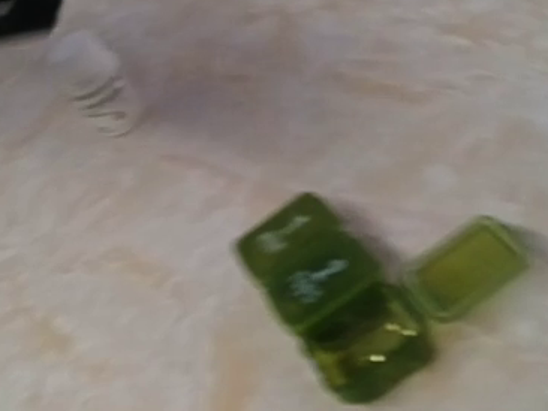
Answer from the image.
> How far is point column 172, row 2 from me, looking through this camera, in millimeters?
About 528 millimeters.
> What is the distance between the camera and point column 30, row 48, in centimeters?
About 57.3 centimeters.
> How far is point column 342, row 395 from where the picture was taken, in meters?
About 0.253 meters.
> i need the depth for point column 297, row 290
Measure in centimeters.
About 27.8 centimeters.
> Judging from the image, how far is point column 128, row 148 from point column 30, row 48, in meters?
About 0.201 meters.
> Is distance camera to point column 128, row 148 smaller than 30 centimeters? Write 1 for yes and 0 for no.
0
